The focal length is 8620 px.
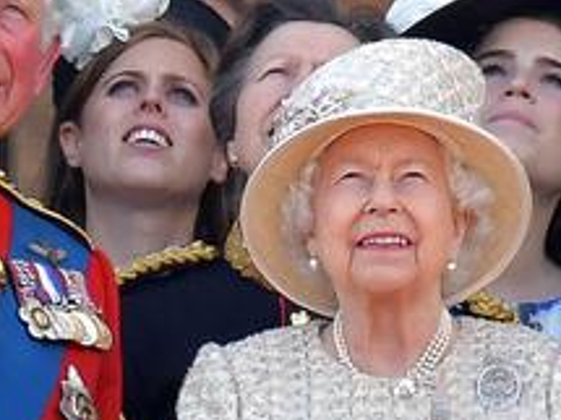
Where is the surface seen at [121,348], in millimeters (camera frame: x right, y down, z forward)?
(-230, 200, 12451)

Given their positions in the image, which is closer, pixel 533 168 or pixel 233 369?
pixel 233 369

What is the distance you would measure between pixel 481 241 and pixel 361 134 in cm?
37

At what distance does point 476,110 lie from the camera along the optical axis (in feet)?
36.4

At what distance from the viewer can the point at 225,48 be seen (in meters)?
13.6

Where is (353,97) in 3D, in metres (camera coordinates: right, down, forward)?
(0.09, -0.14, 10.88)

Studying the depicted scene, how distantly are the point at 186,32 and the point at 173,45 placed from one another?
0.45ft

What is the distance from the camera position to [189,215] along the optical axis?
13.9 metres

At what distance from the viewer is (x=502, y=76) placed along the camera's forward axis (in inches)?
536

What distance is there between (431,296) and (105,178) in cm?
287

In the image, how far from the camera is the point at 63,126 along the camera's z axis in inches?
552

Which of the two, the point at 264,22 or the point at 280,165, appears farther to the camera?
the point at 264,22

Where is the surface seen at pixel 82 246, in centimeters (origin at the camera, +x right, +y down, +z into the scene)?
(-28, 5, 1220)

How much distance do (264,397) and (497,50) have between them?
9.48 ft

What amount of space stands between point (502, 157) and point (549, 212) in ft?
8.18

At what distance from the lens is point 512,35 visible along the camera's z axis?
1371cm

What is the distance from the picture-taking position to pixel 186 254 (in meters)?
13.0

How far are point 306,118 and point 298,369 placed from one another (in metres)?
0.32

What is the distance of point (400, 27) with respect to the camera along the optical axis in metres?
14.1

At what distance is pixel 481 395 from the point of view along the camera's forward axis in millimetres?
10863

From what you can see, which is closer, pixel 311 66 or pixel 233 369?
pixel 233 369
